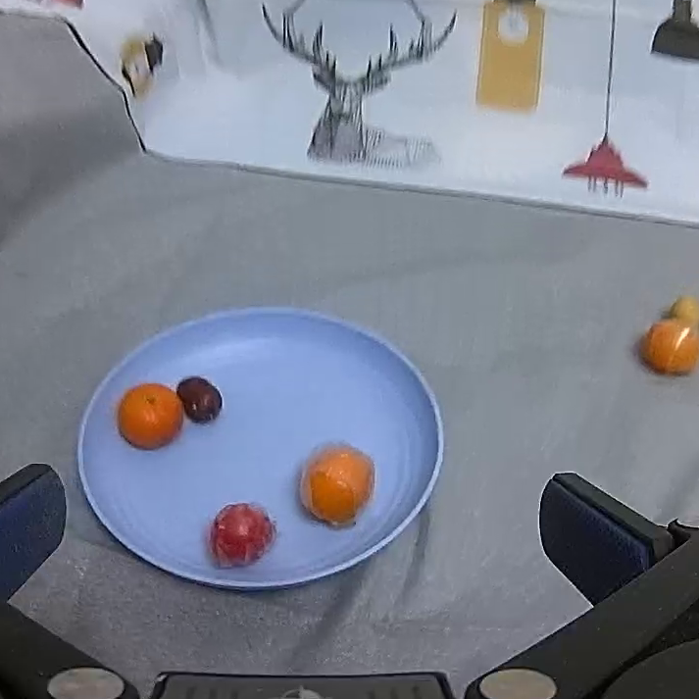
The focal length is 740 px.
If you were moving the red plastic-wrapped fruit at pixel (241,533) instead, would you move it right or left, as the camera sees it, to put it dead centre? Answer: right
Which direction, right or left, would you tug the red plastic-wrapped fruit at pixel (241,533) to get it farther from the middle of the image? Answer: left
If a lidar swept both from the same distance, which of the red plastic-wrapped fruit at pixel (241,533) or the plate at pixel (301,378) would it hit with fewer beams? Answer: the red plastic-wrapped fruit
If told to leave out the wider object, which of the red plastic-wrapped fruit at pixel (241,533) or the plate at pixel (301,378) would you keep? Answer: the red plastic-wrapped fruit
